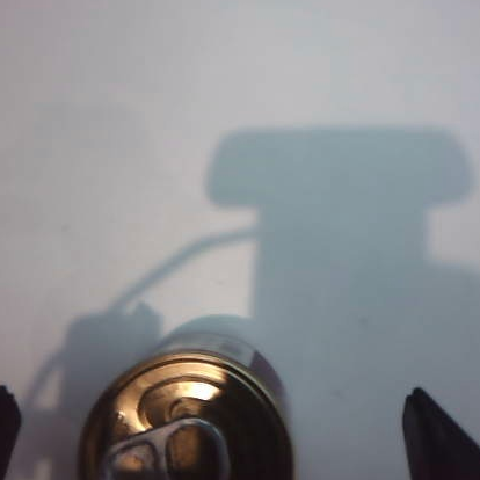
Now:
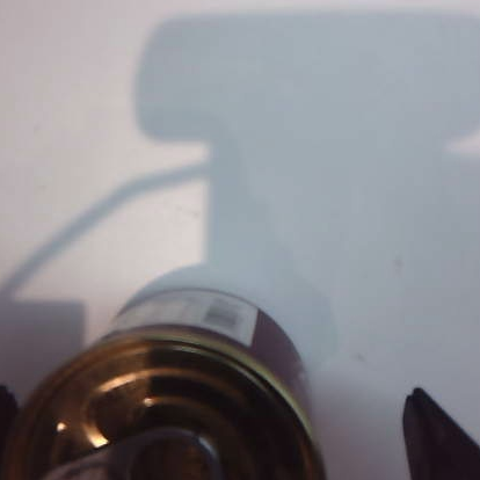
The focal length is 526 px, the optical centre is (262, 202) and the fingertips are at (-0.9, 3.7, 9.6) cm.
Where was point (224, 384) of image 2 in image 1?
[233, 392]
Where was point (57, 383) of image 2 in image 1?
[121, 384]
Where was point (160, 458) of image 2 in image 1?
[186, 439]
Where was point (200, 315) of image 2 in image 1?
[216, 346]
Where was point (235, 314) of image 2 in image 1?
[239, 349]
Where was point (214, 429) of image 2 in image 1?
[224, 423]
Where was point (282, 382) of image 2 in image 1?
[271, 392]
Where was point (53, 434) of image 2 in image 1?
[116, 420]
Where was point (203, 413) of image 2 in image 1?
[217, 411]
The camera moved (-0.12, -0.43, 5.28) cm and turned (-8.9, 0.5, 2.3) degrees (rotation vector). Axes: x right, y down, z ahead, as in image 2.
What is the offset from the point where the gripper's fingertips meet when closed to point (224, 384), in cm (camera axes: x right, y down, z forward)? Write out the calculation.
Same point in image 1: (233, 392)
Lens distortion: small
With the camera's turn undone = (233, 392) rotated by (8.9, -0.5, -2.3) degrees = (235, 305)
Shift in y = 305 - 384 = -79 px
Pixels from centre = 305 - 202 = 103 px
Depth = (focal length · move down - pixels from centre · move ahead) / shift = (526 · (-0.43) - 103 · 5.28) / (-79) = (-226.18 - 543.84) / (-79) = -770.02 / (-79) = 9.7 cm
Right of the camera = (x - centre x) · depth / focal length = (224 - 262) · 9.7 / 526 = -0.7 cm
Down from the camera = (y - centre y) · depth / focal length = (384 - 202) · 9.7 / 526 = 3.4 cm
Offset = (right, down, depth) - fingertips = (-0.7, 3.4, 9.7) - (-0.9, 3.7, 9.6) = (0.2, -0.3, 0.1) cm
Would the fingertips close on that exact spot? yes
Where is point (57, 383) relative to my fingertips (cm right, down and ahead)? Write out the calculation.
Same point in image 1: (121, 384)
Lens distortion: small
With the camera's turn undone = (121, 384) rotated by (8.9, -0.5, -2.3) degrees = (127, 302)
Shift in y = 302 - 383 = -81 px
Pixels from centre = 302 - 202 = 100 px
Depth = (focal length · move down - pixels from centre · move ahead) / shift = (526 · (-0.43) - 100 · 5.28) / (-81) = (-226.18 - 528) / (-81) = -754.18 / (-81) = 9.3 cm
Right of the camera = (x - centre x) · depth / focal length = (57 - 262) · 9.3 / 526 = -3.6 cm
Down from the camera = (y - centre y) · depth / focal length = (383 - 202) · 9.3 / 526 = 3.2 cm
Offset = (right, down, depth) - fingertips = (-3.6, 3.2, 9.3) - (-0.9, 3.7, 9.6) = (-2.7, -0.5, -0.3) cm
Would the fingertips close on that exact spot? maybe
